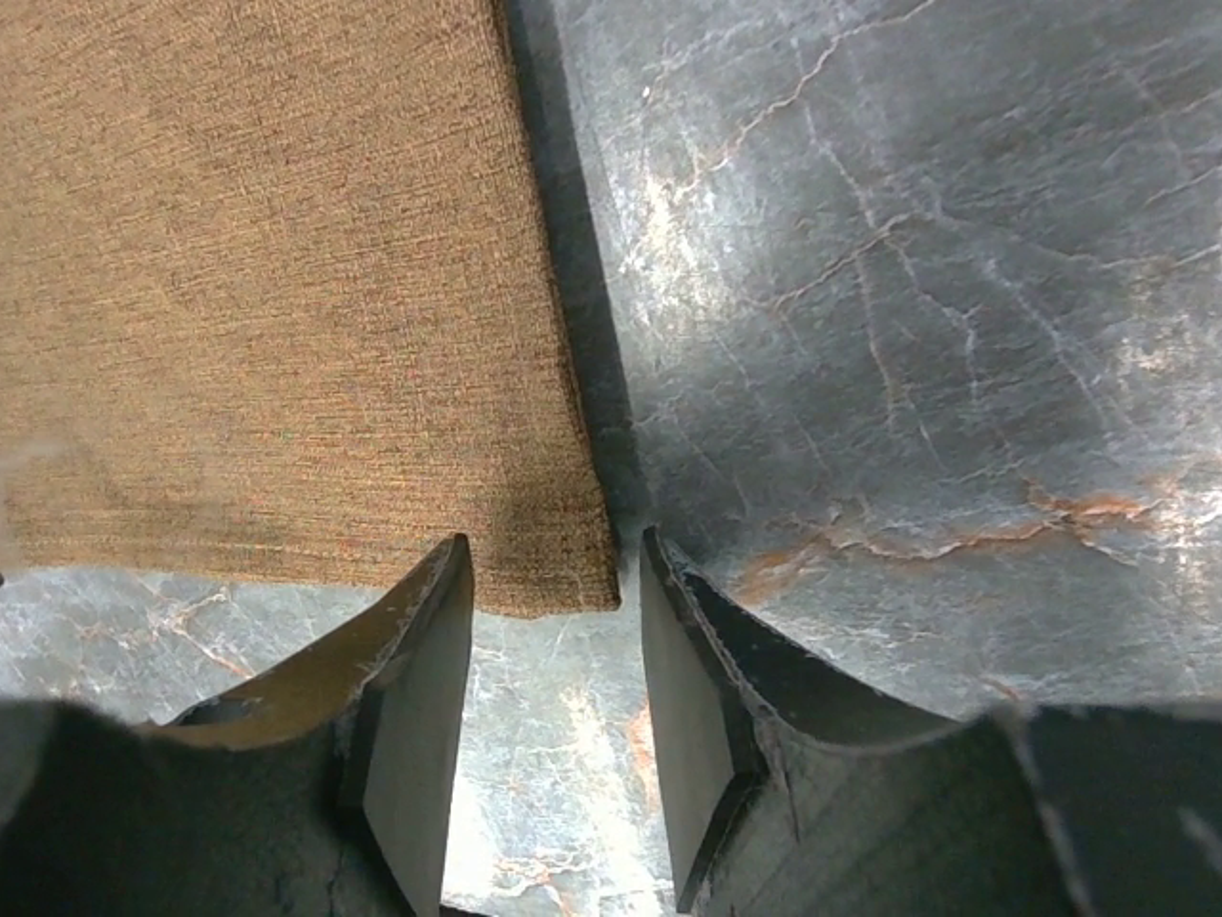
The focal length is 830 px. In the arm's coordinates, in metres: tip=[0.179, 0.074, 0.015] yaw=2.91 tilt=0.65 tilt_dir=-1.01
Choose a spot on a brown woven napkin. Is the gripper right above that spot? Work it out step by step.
Brown woven napkin: at (167, 211)
Where the gripper would land: (570, 540)
Gap right in the image ≈ -0.094 m
Gap up in the image ≈ 0.052 m
Image right, in the arm's axes = (cos(yaw), sin(yaw)) = (cos(2.91), sin(2.91)) = (-0.973, 0.230)
Image up, in the arm's axes = (-sin(yaw), cos(yaw)) = (-0.230, -0.973)
Move = gap right × image right + gap up × image up = -0.094 × (-0.973, 0.230) + 0.052 × (-0.230, -0.973) = (0.080, -0.072) m
Target = tip + move = (0.179, 0.074) + (0.080, -0.072) = (0.259, 0.002) m
Distance to move = √(0.080² + (-0.072)²) = 0.108 m
Lined up (within 0.02 m)? 0.108 ≥ 0.02, so no
